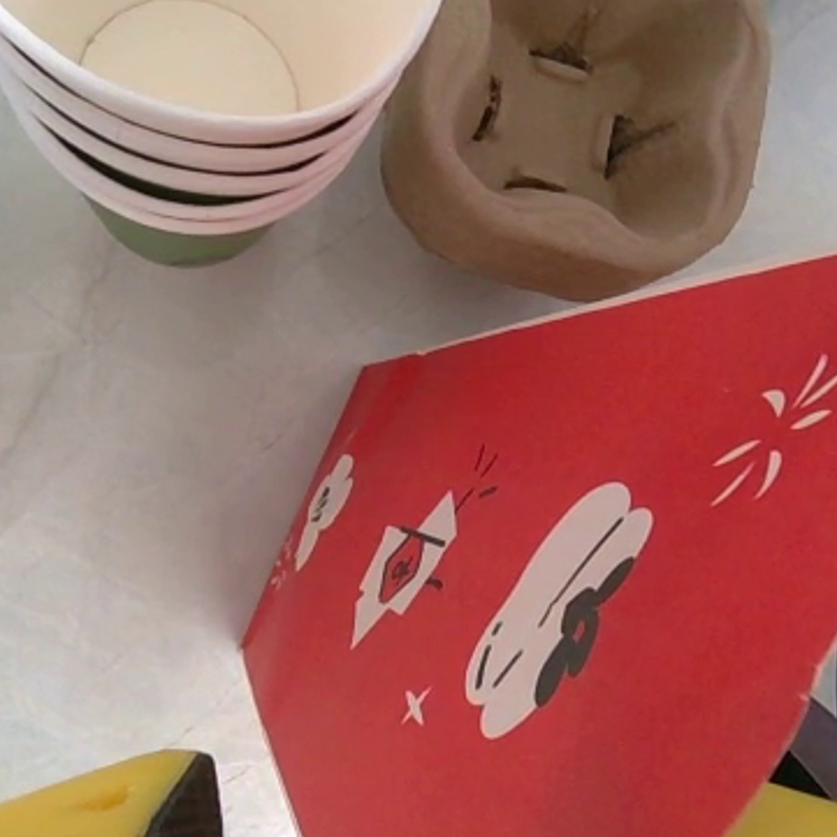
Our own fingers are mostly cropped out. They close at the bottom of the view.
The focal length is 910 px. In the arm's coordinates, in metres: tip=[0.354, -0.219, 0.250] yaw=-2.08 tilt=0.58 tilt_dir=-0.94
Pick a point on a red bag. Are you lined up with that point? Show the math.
Red bag: at (641, 657)
Going straight down, the gripper lands at: (226, 597)
Gap right in the image ≈ 0.020 m
Gap up in the image ≈ 0.015 m, after correcting for the viewing angle (in raw pixels, the point is below the landing spot)
Image right, in the arm's axes = (cos(yaw), sin(yaw)) = (cos(-2.08), sin(-2.08)) = (-0.487, -0.873)
Image up, in the arm's axes = (-sin(yaw), cos(yaw)) = (0.873, -0.487)
Move = gap right × image right + gap up × image up = 0.020 × (-0.487, -0.873) + 0.015 × (0.873, -0.487) = (0.003, -0.025) m
Goal = tip + move = (0.354, -0.219) + (0.003, -0.025) = (0.357, -0.244) m
Length of the move = √(0.003² + (-0.025)²) = 0.025 m
Lined up (within 0.02 m)? 0.025 ≥ 0.02, so no
